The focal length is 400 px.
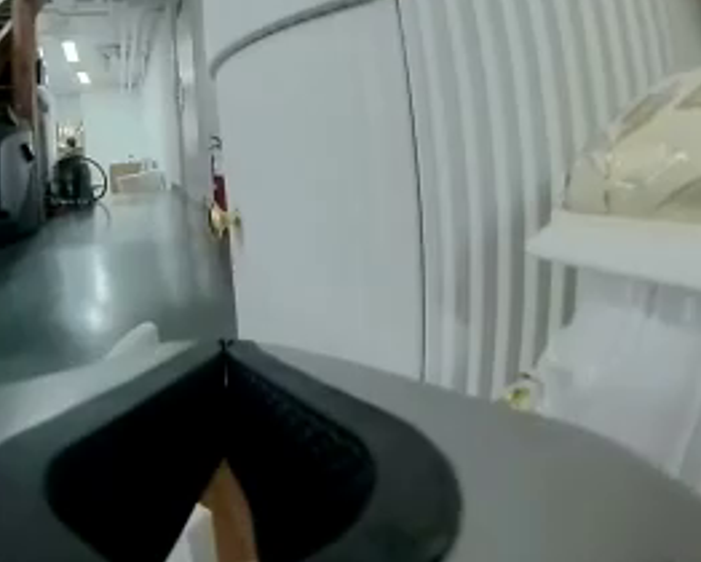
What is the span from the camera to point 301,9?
0.555 ft

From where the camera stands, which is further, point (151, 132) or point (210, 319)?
point (151, 132)

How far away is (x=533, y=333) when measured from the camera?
19.1cm

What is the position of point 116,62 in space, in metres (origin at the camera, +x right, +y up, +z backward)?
(-2.046, 1.860, -2.836)

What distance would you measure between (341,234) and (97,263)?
1.586 m

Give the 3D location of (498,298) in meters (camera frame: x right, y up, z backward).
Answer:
(0.065, -0.009, -0.188)

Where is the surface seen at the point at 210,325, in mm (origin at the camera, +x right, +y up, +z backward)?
(-334, -119, -988)

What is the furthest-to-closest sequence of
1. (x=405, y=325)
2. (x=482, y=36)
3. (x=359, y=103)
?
(x=405, y=325) → (x=359, y=103) → (x=482, y=36)

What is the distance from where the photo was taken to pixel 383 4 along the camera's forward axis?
0.155 meters

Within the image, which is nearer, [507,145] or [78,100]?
[507,145]

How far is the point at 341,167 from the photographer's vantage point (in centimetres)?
19.5

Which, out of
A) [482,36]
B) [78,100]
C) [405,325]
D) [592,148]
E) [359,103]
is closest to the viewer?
[592,148]

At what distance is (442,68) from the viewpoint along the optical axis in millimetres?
159

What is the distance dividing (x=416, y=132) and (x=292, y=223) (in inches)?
3.46

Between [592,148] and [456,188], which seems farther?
[456,188]

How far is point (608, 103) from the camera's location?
0.158 metres

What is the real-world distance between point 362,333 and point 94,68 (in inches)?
151.33

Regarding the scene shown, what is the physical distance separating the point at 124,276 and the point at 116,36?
9.436 feet

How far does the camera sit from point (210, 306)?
3.630 feet

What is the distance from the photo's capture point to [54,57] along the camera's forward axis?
2.590 meters

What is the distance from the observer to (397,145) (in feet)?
0.582

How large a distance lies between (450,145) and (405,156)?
2.0 cm

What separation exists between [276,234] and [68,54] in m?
3.892
